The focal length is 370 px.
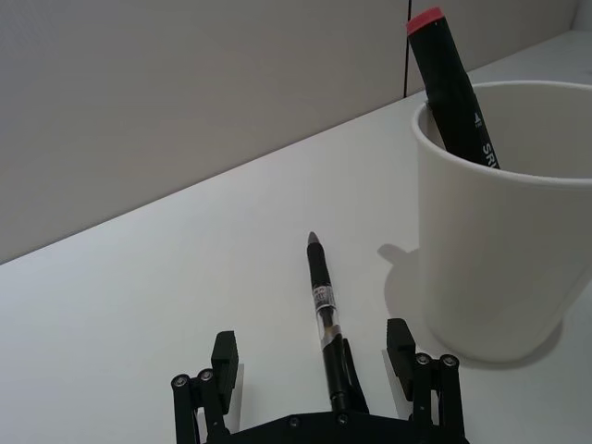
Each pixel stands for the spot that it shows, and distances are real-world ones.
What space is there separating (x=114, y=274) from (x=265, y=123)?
20.6 centimetres

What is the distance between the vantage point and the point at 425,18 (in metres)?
0.14

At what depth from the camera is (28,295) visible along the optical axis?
264 mm

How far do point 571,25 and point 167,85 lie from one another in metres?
0.70

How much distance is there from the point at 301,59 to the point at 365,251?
216 millimetres

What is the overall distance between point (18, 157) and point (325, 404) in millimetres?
281

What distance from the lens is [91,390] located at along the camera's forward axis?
0.673ft

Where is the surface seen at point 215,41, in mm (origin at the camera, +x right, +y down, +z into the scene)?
(-72, -153, 315)

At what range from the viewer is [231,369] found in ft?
0.55

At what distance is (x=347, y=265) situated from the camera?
260mm

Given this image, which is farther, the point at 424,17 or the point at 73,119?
the point at 73,119

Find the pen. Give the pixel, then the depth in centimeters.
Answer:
(320,304), 22.0 centimeters

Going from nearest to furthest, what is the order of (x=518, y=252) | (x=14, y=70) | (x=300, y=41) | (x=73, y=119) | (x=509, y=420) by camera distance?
1. (x=518, y=252)
2. (x=509, y=420)
3. (x=14, y=70)
4. (x=73, y=119)
5. (x=300, y=41)

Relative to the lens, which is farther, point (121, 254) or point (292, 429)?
point (121, 254)

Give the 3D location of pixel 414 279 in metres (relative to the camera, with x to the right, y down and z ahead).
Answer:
(0.078, 0.042, 0.243)

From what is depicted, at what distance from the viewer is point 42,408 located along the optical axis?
0.654ft

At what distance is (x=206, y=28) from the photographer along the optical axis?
307mm

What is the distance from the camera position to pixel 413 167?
13.78 inches
